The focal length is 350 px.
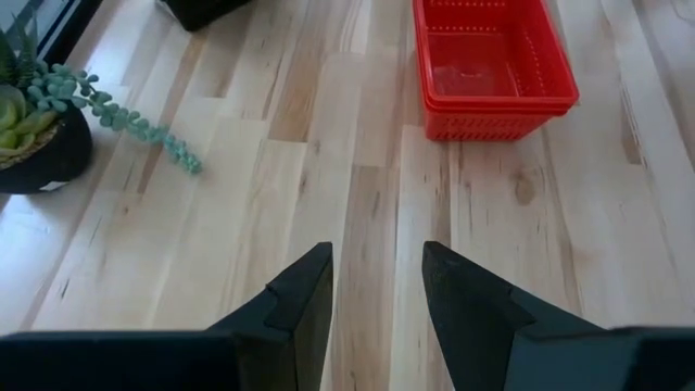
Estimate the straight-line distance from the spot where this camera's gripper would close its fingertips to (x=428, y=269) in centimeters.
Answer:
1.5

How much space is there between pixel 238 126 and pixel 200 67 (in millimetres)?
91

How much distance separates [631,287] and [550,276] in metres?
0.063

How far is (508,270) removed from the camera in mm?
276

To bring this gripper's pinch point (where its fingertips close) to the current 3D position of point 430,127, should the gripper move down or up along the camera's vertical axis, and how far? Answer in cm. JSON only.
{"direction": "up", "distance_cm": 8.1}

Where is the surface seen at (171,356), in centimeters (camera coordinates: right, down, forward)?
(-1.8, 1.6, 3.5)

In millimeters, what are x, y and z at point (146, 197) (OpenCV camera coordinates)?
(-177, -2, 303)

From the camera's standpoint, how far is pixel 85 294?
26.8cm

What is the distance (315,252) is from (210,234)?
0.221 meters

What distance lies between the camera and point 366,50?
37.8cm

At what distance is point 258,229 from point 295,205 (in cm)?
3.6

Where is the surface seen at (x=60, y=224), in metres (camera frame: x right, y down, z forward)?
(-0.244, 0.021, 0.292)

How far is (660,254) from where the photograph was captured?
28.2 centimetres

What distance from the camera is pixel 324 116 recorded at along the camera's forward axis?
340 mm

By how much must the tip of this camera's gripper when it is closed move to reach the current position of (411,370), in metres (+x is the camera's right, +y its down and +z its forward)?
(0.033, 0.102, 0.136)

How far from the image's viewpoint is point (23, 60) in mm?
265

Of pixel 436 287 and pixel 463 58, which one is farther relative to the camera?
pixel 463 58

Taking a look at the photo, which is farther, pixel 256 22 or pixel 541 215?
pixel 256 22

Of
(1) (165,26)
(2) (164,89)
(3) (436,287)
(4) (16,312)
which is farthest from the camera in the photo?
(1) (165,26)

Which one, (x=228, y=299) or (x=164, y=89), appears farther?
(x=164, y=89)

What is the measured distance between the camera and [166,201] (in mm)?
301

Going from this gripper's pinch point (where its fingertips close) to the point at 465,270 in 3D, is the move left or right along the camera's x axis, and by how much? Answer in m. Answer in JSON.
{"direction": "right", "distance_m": 0.017}

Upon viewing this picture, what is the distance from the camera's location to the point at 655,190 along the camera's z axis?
307 millimetres

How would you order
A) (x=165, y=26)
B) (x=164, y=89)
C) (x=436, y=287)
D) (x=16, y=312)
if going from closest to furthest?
(x=436, y=287) < (x=16, y=312) < (x=164, y=89) < (x=165, y=26)

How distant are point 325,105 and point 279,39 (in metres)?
0.107

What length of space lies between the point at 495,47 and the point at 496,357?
387 millimetres

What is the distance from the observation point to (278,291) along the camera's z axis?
2.85 inches
